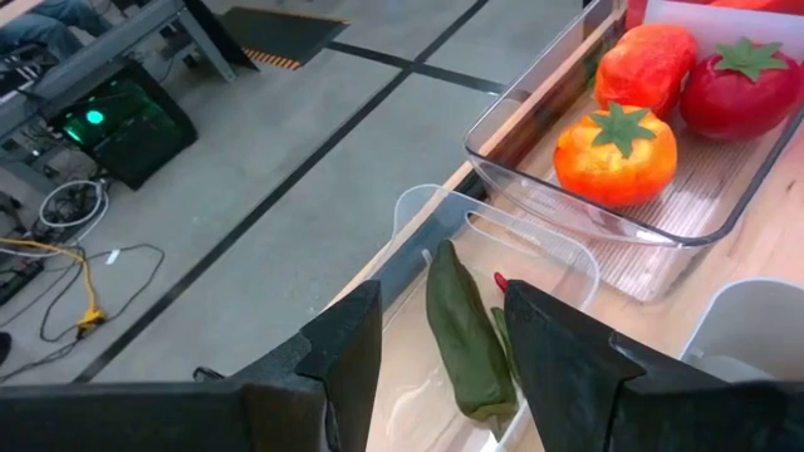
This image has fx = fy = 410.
[request] Reading across the image the way English is read, which one comes earlier, the dark green pepper located at x=465, y=338 or the orange toy pepper located at x=617, y=153?
[reply] The dark green pepper.
[request] When pixel columns are numbered from the left, which object has the smaller column index, the orange toy pepper located at x=617, y=153 or the dark green pepper located at x=465, y=338?
[reply] The dark green pepper.
